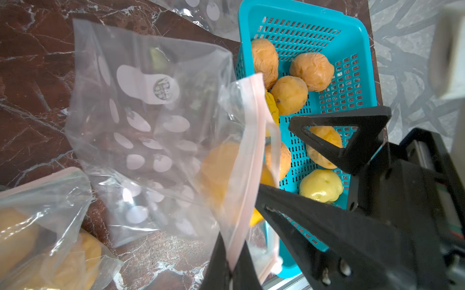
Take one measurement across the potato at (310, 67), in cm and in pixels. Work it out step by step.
Real size: about 8.5 cm
Edge pixels: (297, 56), (329, 84)
Size in pixels = sqrt((329 - 297)^2 + (84 - 56)^2) = 43 px
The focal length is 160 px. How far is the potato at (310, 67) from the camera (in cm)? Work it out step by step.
Distance from the camera = focal length * real size / size in pixels = 160 * 8.5 / 43 = 31.6 cm
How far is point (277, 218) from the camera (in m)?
0.112
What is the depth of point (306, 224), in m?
0.086
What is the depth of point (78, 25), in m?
0.222
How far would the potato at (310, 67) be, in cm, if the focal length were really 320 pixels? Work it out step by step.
Distance from the camera = focal length * real size / size in pixels = 320 * 8.5 / 43 = 63.3 cm
